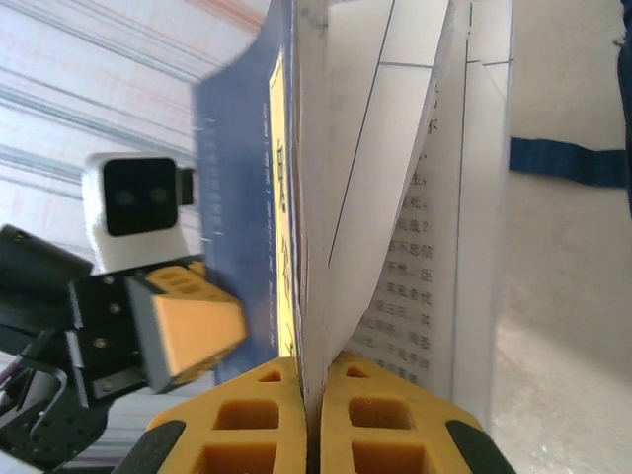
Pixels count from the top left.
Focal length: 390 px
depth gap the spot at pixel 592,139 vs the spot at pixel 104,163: 0.050m
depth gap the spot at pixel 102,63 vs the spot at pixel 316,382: 0.433m
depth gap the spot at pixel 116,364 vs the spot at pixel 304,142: 0.128m
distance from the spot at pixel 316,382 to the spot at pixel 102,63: 0.574m
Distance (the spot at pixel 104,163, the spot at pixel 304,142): 0.165m
